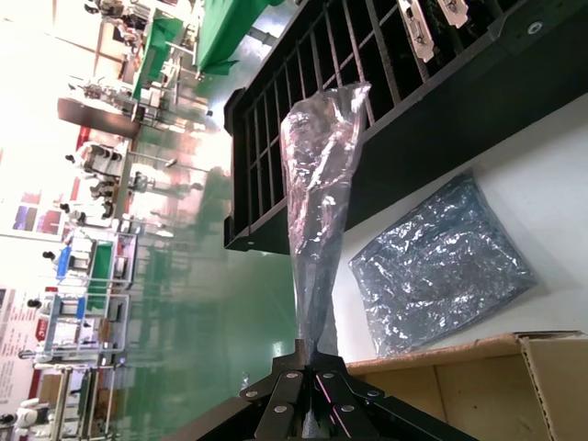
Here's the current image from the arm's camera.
- the surface at (21, 35) depth: 19.5 ft.
- Euclidean distance the surface at (15, 402) to the crate located at (441, 120): 24.9 ft.
- estimated depth of the surface at (15, 402): 18.6 ft.
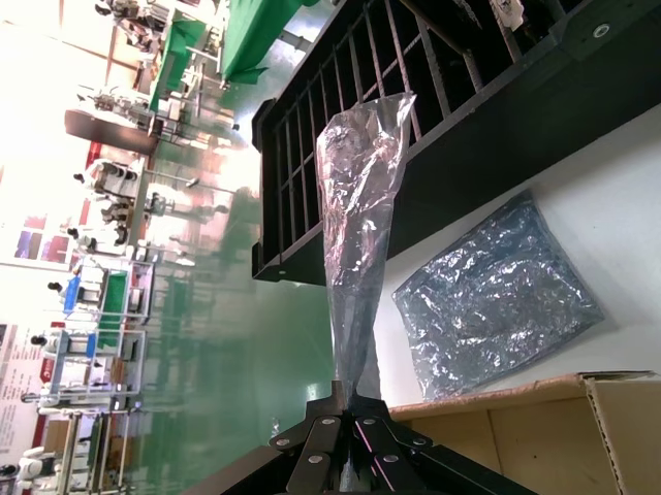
- the surface at (99, 231) depth: 20.5 ft.
- Euclidean distance the surface at (263, 321) to the surface at (99, 231): 14.3 ft.
- estimated depth of the surface at (543, 294): 1.3 ft.
